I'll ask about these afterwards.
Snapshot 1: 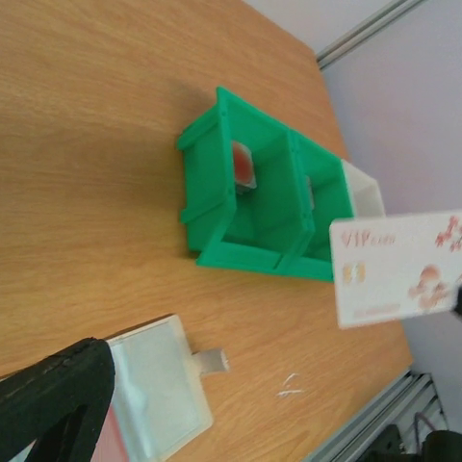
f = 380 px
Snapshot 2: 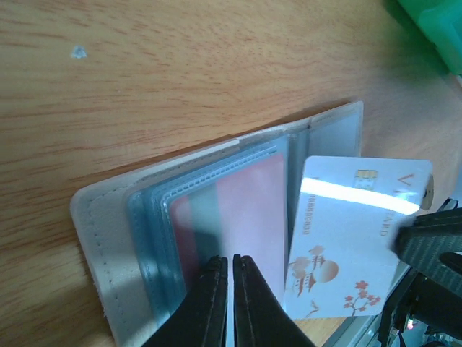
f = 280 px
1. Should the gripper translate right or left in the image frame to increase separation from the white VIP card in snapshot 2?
Left.
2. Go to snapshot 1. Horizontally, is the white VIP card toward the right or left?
Right.
